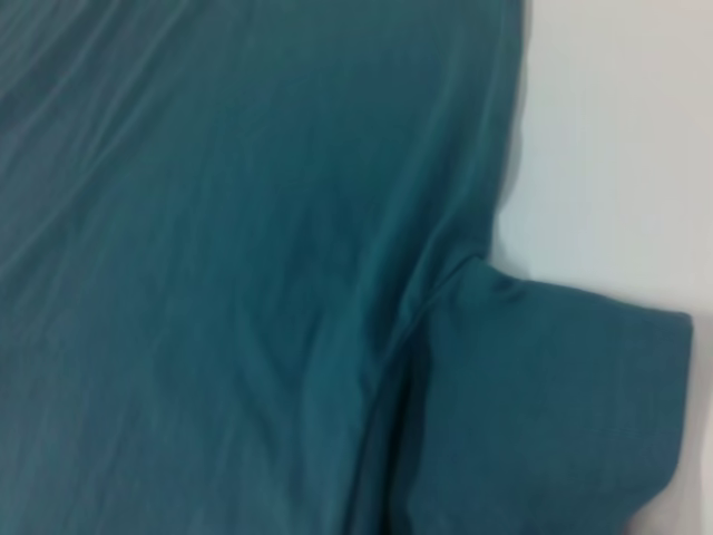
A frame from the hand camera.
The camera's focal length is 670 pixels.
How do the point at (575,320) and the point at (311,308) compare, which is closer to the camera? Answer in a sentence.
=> The point at (575,320) is the nearer one.
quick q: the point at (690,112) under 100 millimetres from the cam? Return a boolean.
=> False
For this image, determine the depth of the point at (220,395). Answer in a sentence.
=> The point at (220,395) sits about 273 millimetres away.
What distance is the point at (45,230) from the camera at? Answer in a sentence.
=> It's about 385 millimetres away.
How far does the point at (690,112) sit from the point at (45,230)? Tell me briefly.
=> Somewhere around 331 millimetres.
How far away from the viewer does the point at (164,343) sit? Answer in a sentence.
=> It's 300 millimetres away.
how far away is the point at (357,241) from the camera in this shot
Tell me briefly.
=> 279 millimetres or so.
